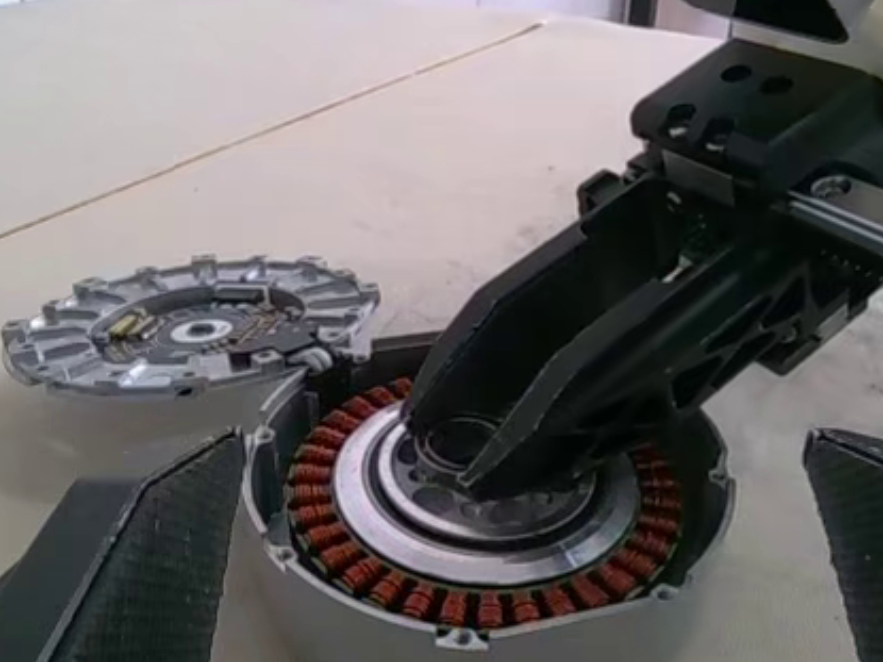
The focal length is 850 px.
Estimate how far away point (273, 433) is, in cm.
16.6
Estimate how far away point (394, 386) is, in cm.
18.5
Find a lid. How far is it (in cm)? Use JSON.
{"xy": [179, 331], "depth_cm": 20.6}
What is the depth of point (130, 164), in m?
0.363
